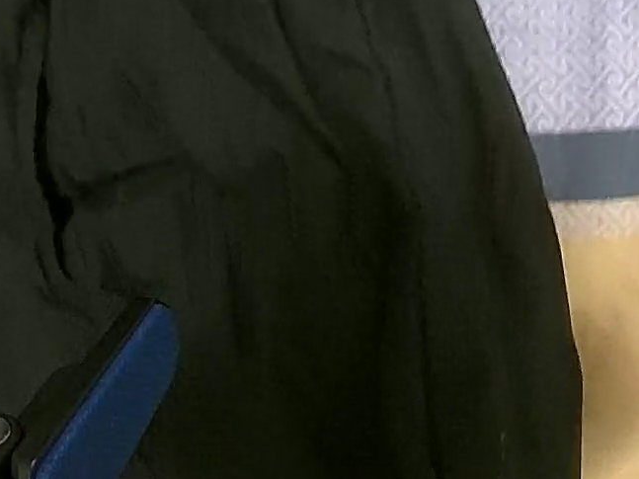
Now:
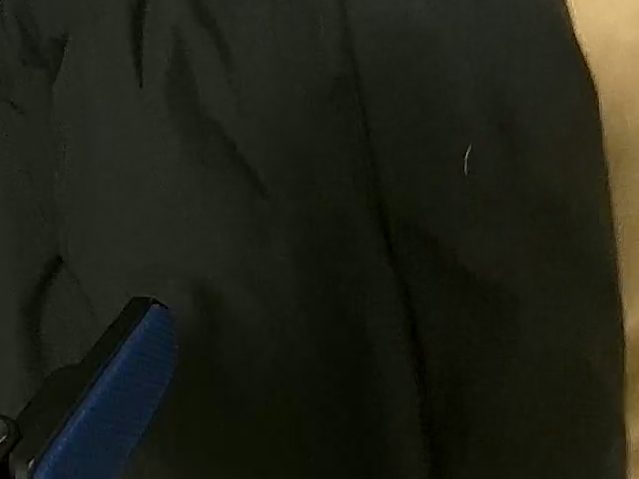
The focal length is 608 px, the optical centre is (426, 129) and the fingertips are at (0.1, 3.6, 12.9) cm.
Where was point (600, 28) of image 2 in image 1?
[585, 311]
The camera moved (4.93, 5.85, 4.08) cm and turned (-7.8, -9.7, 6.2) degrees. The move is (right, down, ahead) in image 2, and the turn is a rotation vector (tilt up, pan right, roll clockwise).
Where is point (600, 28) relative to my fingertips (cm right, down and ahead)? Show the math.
Match in image 1: (585, 311)
Lens distortion: too large to triangulate
Depth by eye ≈ 16.9 cm
Right of the camera ≈ 5.0 cm
Down from the camera ≈ -2.9 cm
Offset = (right, down, depth) - fingertips = (5.0, -2.9, 16.9) - (0.1, 3.6, 12.9) = (4.9, -6.5, 4.0) cm
Would the fingertips close on that exact spot? no
